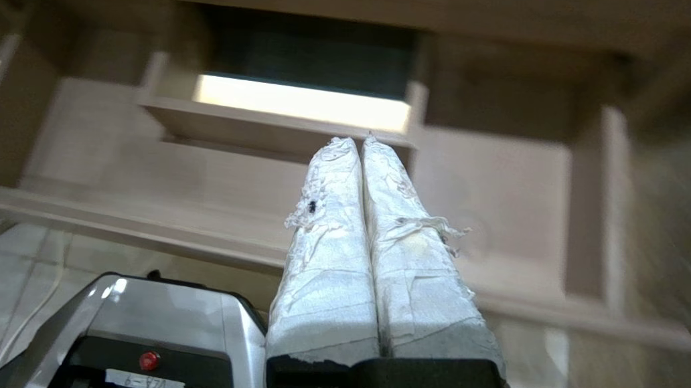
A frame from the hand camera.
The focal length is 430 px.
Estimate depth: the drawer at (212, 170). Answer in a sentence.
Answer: The drawer at (212, 170) sits about 727 millimetres away.
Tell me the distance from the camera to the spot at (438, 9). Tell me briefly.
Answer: Estimated at 548 millimetres.
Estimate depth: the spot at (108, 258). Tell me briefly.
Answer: Roughly 945 millimetres.
